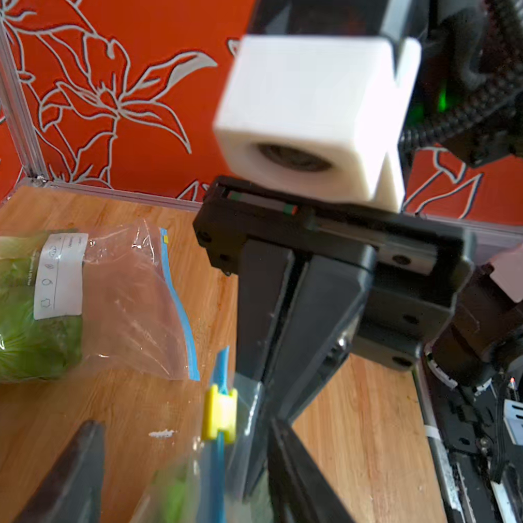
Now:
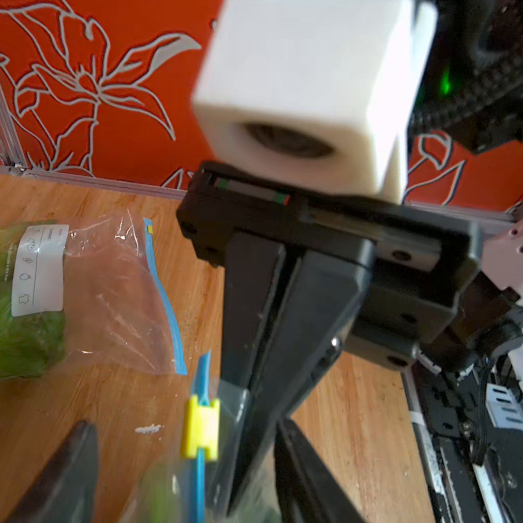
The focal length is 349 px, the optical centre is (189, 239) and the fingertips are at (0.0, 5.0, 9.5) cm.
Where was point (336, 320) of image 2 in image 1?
[341, 319]
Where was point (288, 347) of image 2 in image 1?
[297, 344]
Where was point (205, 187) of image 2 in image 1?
[218, 199]
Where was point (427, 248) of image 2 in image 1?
[424, 253]
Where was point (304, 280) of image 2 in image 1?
[311, 282]
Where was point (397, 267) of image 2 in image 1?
[397, 271]
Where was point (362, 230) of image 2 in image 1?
[364, 237]
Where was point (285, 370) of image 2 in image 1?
[294, 365]
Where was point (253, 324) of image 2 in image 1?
[265, 322]
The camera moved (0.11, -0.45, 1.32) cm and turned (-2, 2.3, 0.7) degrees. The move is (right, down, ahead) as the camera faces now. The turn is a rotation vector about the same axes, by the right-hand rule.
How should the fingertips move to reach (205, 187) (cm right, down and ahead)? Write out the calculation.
In image 1: (218, 199)
Lens distortion: small
With the camera's turn undone = (218, 199) rotated by (2, -2.3, -0.7) degrees = (203, 186)
Shift in x = 203 − 205 = -2 px, too small to triangulate
Depth by eye ≈ 14.7 cm
Right of the camera = (x − centre x) × depth ÷ focal length = (205 − 189) × 14.7 ÷ 349 = 0.7 cm
Down from the camera = (y − centre y) × depth ÷ focal length = (187 − 239) × 14.7 ÷ 349 = -2.2 cm
Offset = (right, down, depth) − fingertips = (0.7, -2.2, 14.7) − (0.0, 5.0, 9.5) = (0.7, -7.2, 5.2) cm
Between the fingers? no
